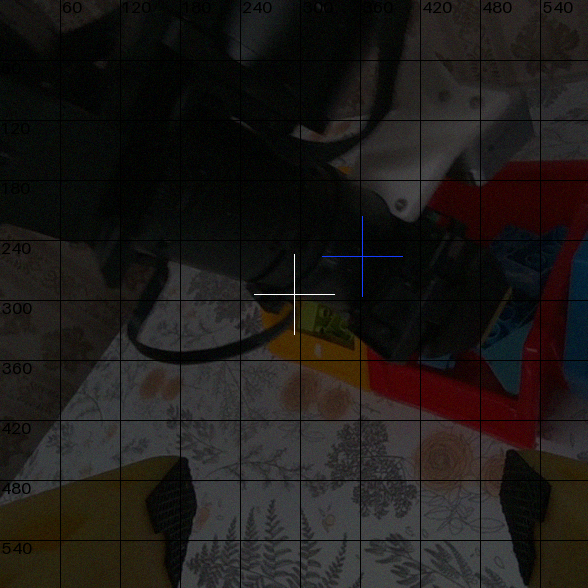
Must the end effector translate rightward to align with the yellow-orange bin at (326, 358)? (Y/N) N
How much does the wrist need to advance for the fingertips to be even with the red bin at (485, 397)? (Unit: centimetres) about 16.1 cm
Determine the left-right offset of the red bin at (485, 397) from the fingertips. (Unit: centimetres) 8.6 cm right
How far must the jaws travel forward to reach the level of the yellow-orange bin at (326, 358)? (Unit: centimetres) about 25.1 cm
